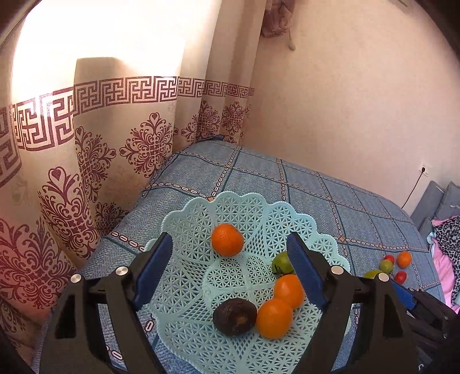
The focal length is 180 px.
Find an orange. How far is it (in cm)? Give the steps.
Pixel: (227, 240)
Endpoints: (210, 240), (244, 240)
Apparent size = 244 - 210 = 34 px
Real size: about 3.8 cm
Distance = focal length * real size / apparent size = 180 * 3.8 / 34 = 20.1 cm
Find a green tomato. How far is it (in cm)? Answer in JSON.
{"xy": [281, 261], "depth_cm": 18.2}
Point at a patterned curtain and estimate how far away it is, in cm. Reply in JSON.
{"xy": [86, 158], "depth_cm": 22.6}
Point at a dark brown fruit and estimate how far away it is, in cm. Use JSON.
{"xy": [235, 316], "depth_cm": 12.4}
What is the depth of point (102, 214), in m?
0.302
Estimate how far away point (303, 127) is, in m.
0.981
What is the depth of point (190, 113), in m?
0.415
